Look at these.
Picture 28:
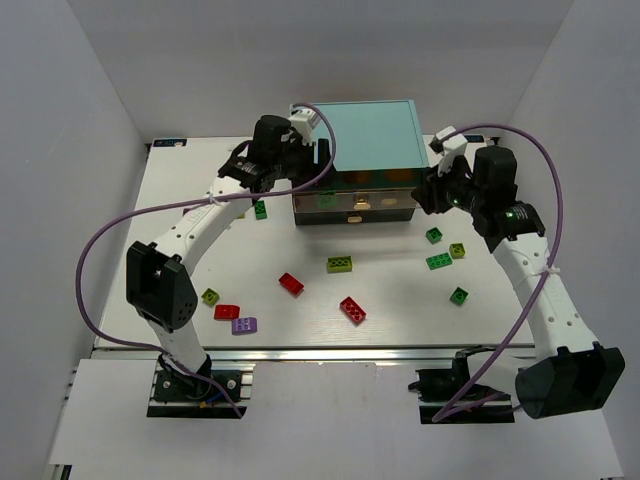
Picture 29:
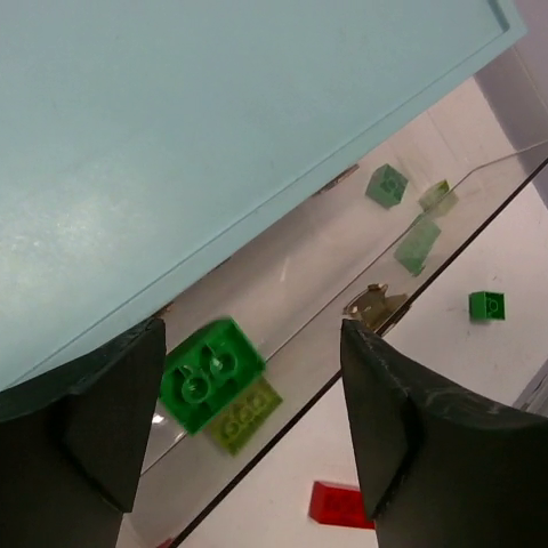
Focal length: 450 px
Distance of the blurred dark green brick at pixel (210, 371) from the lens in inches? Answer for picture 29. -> 8.1
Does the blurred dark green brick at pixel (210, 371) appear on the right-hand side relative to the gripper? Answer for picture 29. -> no
